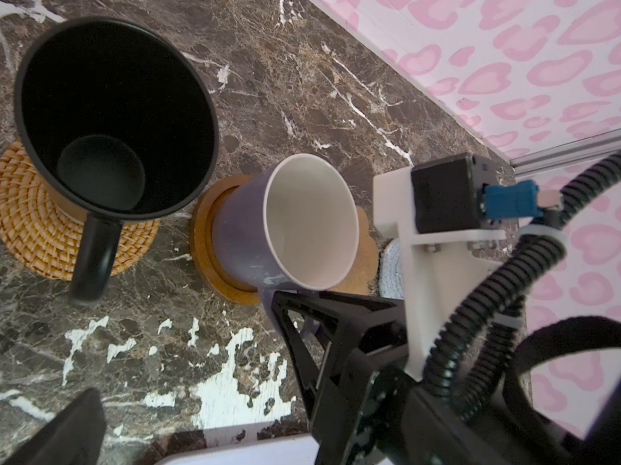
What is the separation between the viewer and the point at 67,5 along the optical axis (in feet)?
0.680

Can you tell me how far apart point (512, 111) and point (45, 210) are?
2.434ft

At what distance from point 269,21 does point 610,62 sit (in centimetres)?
51.9

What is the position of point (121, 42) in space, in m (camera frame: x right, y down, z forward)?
(-0.093, -0.088, 0.139)

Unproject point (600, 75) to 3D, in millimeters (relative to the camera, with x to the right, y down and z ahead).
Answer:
(434, -227, 576)

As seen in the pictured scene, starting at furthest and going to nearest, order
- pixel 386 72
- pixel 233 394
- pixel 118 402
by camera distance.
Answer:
pixel 386 72
pixel 233 394
pixel 118 402

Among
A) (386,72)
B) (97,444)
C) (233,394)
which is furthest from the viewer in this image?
(386,72)

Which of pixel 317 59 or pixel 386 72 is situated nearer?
pixel 317 59

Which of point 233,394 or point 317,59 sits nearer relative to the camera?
point 233,394

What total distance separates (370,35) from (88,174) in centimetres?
43.9

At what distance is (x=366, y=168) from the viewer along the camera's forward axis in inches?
16.76

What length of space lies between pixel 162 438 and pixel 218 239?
0.466 ft

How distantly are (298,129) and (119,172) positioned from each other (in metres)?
0.200

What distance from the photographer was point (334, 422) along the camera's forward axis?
0.147m

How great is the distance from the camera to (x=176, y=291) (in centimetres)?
23.8

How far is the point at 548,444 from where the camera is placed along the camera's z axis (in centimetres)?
12.9

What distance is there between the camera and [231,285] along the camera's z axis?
25.9cm

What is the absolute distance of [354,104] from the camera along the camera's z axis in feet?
1.402

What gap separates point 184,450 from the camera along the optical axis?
0.228 m

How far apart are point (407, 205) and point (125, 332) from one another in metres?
0.200

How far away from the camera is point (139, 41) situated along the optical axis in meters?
0.142

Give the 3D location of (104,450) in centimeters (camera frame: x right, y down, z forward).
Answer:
(-13.7, 13.7, 19.2)

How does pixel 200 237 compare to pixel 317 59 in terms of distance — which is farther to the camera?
pixel 317 59
